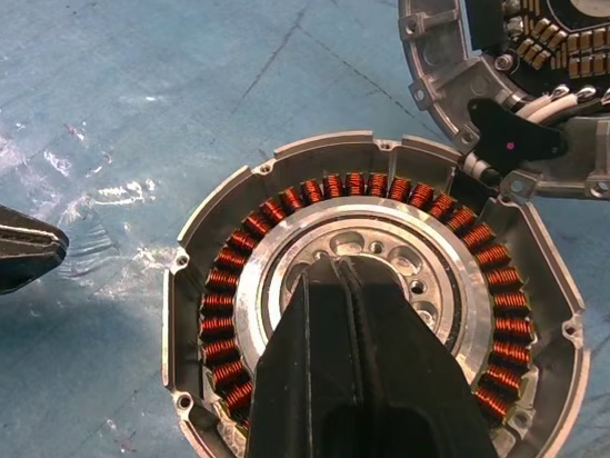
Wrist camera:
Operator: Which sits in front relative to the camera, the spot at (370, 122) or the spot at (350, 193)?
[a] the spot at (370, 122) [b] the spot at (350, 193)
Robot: b
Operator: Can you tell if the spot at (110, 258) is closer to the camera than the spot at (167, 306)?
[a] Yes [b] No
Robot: b
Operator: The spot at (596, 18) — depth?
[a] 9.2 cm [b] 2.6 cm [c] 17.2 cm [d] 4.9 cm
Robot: a
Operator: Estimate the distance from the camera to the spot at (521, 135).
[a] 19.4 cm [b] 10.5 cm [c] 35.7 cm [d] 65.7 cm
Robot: b
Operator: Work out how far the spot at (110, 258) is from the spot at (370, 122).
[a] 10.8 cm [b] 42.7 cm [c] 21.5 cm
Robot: a
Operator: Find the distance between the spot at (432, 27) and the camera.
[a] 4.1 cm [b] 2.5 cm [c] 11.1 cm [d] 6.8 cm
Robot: c
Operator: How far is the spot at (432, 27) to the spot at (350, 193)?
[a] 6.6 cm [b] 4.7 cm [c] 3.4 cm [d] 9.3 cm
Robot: b
